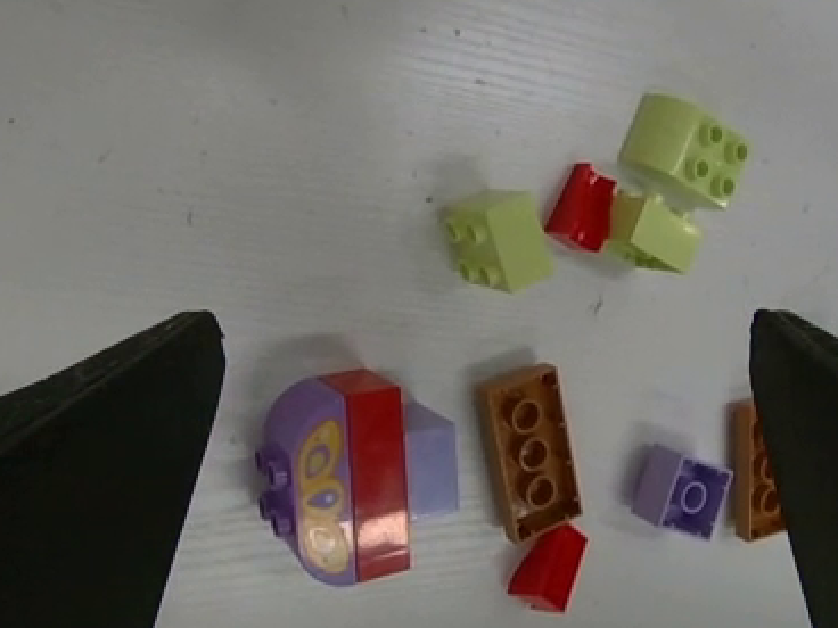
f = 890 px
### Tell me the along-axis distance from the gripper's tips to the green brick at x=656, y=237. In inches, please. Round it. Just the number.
5

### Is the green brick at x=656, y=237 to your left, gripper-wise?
No.

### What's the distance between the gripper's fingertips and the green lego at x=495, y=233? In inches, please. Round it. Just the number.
6

